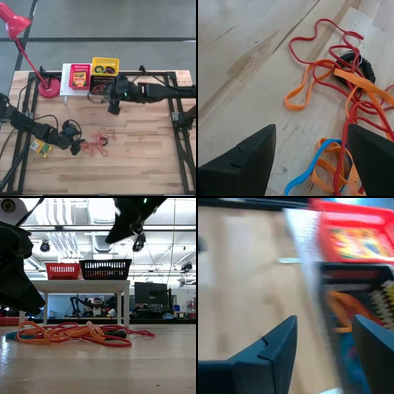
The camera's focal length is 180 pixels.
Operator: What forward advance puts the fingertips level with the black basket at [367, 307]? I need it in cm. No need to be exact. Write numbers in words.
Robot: twelve centimetres
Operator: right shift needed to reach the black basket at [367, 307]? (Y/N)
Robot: Y
